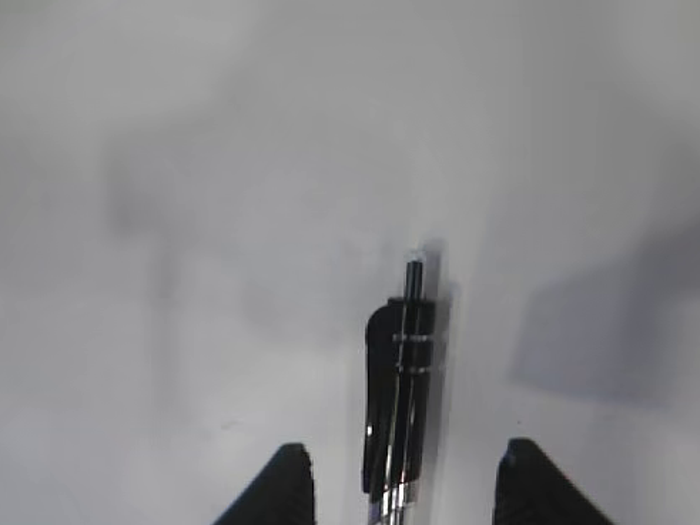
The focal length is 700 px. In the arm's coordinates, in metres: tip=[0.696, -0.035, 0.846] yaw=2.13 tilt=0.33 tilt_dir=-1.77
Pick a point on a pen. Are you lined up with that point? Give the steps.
Pen: at (398, 331)
Going straight down, the gripper lands at: (444, 380)
Offset right in the image ≈ -0.010 m
Offset up in the image ≈ 0.014 m
Image right, in the arm's axes = (cos(yaw), sin(yaw)) = (cos(2.13), sin(2.13)) = (-0.531, 0.848)
Image up, in the arm's axes = (-sin(yaw), cos(yaw)) = (-0.848, -0.531)
Move = offset right × image right + offset up × image up = -0.010 × (-0.531, 0.848) + 0.014 × (-0.848, -0.531) = (-0.007, -0.016) m
Target = tip + move = (0.696, -0.035) + (-0.007, -0.016) = (0.689, -0.051) m
Length of the move = √((-0.007)² + (-0.016)²) = 0.017 m
Lined up (within 0.02 m)? 0.017 < 0.02, so yes
